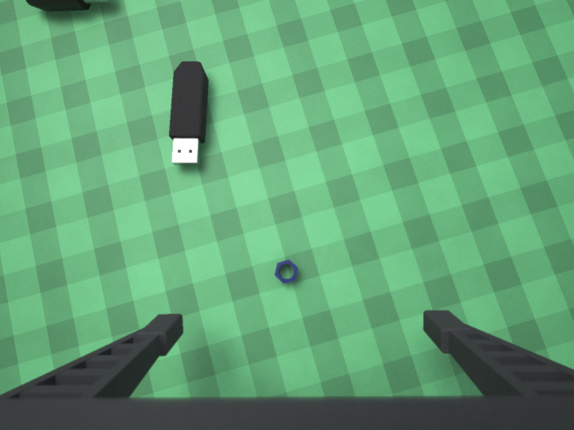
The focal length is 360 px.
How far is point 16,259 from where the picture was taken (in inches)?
6.70

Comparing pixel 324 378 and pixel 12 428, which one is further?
pixel 324 378

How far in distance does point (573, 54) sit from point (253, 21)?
6.28 inches

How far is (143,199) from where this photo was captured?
173 millimetres

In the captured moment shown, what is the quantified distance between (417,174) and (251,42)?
10.6 centimetres

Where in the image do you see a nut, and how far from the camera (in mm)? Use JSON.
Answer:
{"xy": [278, 275], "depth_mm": 160}

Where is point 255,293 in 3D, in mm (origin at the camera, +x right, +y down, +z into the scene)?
(-14, 36, 164)

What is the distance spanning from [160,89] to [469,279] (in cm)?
17.4

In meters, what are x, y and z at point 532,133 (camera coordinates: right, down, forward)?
(0.117, -0.039, 0.171)

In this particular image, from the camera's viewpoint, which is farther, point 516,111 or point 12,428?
point 516,111

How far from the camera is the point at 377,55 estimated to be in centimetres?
17.9

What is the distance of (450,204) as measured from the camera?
6.58 inches

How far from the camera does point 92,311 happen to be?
0.17 metres

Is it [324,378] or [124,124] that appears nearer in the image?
[324,378]

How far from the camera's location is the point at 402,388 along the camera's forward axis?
156mm

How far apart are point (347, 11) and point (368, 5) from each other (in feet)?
0.04

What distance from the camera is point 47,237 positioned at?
0.17m

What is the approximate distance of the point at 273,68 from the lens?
0.18 meters

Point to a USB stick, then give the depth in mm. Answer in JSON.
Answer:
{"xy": [188, 112], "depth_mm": 168}
